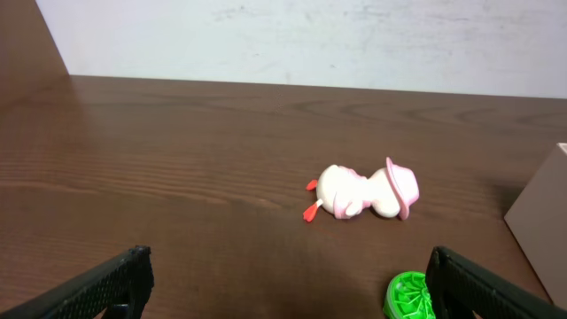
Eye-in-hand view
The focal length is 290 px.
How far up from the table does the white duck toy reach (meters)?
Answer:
0.05
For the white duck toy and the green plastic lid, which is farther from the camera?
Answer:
white duck toy
